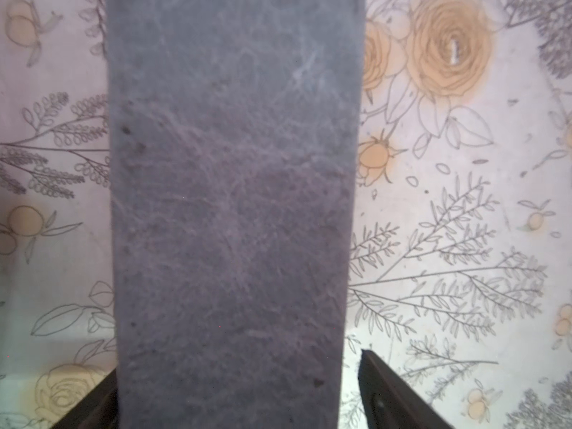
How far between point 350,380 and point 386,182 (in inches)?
3.44

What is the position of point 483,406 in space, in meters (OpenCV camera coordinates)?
(0.102, 0.094, 0.134)

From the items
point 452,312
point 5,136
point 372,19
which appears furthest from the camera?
point 452,312

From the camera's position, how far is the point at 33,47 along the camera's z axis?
75 millimetres

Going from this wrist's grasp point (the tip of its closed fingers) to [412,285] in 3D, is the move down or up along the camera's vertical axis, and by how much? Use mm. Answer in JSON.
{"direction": "up", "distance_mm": 22}

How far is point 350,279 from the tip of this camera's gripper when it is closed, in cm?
4.9

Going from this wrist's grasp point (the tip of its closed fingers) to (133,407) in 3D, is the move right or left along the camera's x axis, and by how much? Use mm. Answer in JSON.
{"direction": "left", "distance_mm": 31}

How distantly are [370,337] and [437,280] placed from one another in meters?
0.041

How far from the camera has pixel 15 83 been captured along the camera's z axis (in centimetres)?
7.4

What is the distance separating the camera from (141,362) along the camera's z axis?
5.8 cm

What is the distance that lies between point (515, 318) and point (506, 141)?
8.3 centimetres

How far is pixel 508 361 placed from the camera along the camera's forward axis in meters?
0.135

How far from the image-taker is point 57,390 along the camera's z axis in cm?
8.4

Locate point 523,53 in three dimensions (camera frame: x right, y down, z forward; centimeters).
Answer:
(10.3, -6.6, 12.0)

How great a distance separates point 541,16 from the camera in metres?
0.121

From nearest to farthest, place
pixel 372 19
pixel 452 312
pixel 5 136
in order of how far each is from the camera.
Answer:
pixel 5 136 → pixel 372 19 → pixel 452 312

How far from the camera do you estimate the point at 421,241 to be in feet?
0.384

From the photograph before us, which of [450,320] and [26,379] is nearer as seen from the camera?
[26,379]

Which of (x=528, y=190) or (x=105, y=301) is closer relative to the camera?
(x=105, y=301)

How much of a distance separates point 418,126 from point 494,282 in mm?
82

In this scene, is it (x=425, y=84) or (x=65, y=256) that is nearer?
(x=65, y=256)

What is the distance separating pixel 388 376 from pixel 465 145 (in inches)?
3.87

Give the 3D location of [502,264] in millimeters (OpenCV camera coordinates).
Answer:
(105, 23, 129)

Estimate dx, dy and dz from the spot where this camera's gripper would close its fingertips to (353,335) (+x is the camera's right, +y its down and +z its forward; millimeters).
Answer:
(41, -1, 20)

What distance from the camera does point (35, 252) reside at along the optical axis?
0.079 metres

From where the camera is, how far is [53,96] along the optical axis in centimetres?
7.7

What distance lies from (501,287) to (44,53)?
215mm
